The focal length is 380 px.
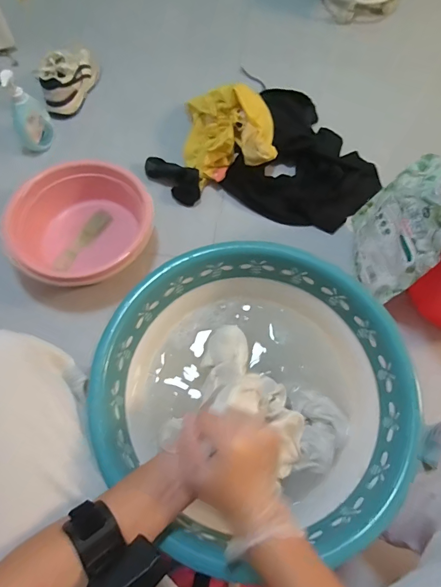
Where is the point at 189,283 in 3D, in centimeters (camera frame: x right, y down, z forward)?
(-4.3, -1.4, 52.8)

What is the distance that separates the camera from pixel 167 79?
6.658 ft

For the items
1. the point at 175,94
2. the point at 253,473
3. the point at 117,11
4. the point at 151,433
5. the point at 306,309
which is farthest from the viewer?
the point at 175,94

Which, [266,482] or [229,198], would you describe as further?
[229,198]

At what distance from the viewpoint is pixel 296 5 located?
177.8 cm

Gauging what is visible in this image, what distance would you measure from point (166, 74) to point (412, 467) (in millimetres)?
2153

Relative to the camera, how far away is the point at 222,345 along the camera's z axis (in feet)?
1.776

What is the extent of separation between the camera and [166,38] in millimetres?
1915

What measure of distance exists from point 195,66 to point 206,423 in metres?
2.116

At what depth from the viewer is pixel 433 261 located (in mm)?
689

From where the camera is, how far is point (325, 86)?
1.751 metres

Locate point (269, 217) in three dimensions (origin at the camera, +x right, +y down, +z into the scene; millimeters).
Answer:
(127, -198, 992)

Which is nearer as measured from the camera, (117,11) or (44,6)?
(44,6)

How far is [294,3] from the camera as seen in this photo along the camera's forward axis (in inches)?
70.02

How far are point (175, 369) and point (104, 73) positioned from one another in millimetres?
1936

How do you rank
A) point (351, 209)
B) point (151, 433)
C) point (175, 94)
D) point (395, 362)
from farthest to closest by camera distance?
1. point (175, 94)
2. point (351, 209)
3. point (151, 433)
4. point (395, 362)

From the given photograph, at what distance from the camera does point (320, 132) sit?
1089 mm

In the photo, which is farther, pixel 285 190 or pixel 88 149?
pixel 88 149

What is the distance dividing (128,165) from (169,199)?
4.679ft

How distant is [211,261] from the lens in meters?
0.512

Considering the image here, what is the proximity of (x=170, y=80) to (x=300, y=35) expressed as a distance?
68.7 cm

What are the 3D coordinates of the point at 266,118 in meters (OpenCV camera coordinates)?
(0.119, -0.458, 0.998)

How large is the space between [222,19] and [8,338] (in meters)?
2.037
